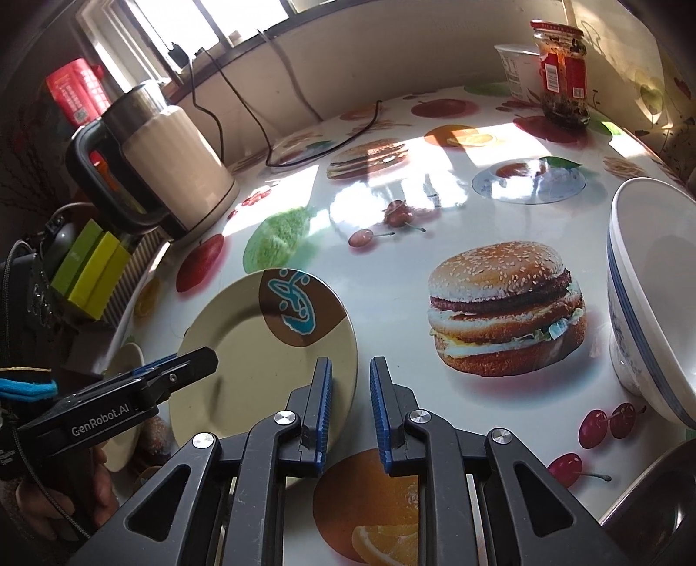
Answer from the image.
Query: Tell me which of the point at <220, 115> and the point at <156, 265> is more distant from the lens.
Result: The point at <220, 115>
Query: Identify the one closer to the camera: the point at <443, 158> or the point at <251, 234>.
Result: The point at <443, 158>
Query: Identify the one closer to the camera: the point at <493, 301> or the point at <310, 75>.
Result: The point at <493, 301>
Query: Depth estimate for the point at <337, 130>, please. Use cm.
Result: Around 35.1 cm
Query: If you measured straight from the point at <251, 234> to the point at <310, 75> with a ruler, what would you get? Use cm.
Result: Around 35.7 cm
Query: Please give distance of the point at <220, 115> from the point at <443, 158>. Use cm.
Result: Around 47.4 cm
